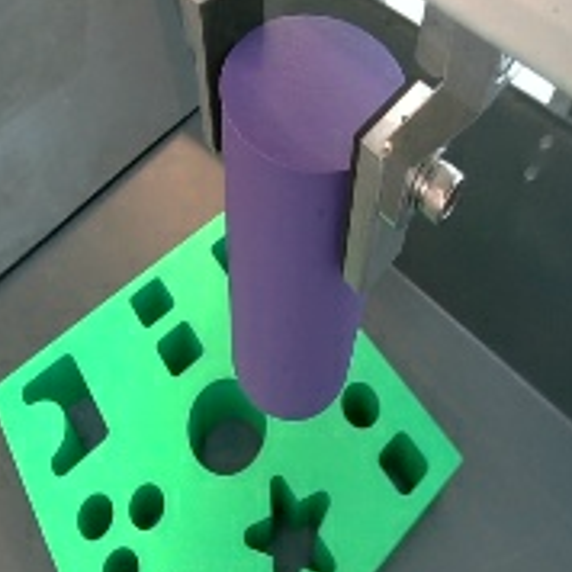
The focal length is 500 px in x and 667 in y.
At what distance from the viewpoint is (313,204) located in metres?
0.126

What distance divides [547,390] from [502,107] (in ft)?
0.564

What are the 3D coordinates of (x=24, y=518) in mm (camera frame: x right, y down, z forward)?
(-186, 124, 350)

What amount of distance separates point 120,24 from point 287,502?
387 mm

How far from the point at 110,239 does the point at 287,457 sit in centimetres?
24.4

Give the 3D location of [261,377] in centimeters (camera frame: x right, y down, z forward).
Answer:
(-0.9, 2.5, 18.5)

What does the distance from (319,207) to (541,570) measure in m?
0.320

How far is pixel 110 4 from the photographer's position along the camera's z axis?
0.493 m

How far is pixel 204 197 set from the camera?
488 mm

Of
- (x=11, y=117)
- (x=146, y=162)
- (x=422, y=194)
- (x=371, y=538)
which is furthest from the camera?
(x=146, y=162)

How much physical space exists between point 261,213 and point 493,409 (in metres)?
0.327

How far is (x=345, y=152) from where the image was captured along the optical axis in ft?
0.400

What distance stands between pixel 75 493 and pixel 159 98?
0.321 m

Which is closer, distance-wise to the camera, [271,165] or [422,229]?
[271,165]

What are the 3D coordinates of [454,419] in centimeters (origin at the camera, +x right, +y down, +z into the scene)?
(13.1, 7.8, 39.4)

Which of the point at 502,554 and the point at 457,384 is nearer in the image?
the point at 502,554

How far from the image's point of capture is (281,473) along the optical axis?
320 mm

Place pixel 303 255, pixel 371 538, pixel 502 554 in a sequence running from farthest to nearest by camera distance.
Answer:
pixel 502 554 → pixel 371 538 → pixel 303 255

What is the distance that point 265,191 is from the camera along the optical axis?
5.00 inches

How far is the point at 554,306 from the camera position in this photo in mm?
376

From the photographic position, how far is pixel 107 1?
1.614 feet

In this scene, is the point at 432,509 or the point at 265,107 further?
the point at 432,509

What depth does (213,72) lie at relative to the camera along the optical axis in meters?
0.142
